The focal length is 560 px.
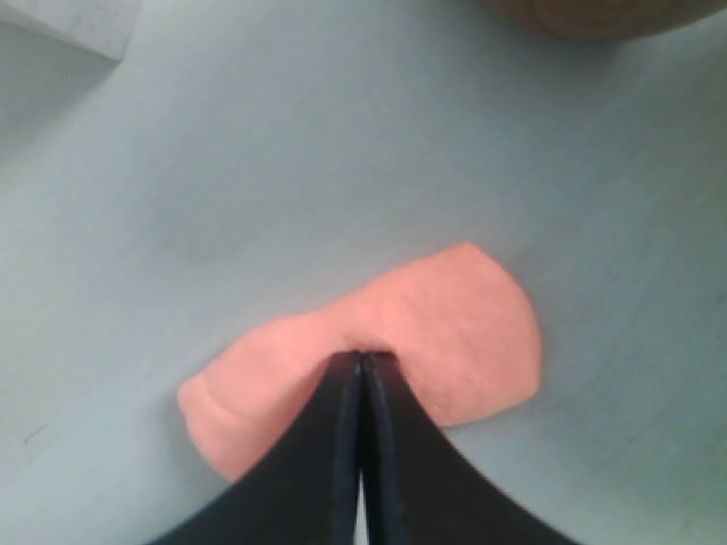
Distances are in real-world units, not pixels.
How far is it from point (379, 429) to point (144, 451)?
6.0 cm

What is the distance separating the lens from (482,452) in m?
0.11

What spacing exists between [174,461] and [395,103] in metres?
0.09

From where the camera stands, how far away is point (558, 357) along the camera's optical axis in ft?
0.36

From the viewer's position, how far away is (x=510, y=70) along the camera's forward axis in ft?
0.34

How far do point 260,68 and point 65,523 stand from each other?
104 mm

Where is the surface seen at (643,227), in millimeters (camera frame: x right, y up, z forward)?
(53, 4, 106)

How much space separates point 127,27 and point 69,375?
0.232 ft

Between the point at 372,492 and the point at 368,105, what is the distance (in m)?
0.07

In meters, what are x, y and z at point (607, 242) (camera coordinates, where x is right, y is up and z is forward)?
(0.047, 0.001, 0.107)

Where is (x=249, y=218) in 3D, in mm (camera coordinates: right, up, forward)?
(-22, 6, 111)

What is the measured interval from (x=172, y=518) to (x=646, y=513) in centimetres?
9.7

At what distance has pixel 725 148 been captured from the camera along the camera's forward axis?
0.10 meters

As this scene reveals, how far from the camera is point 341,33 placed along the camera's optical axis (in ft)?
0.35

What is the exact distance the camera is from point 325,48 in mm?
106

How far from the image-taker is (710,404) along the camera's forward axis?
0.359 feet

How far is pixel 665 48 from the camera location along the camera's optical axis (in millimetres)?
102

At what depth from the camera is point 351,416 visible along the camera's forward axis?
9.0cm
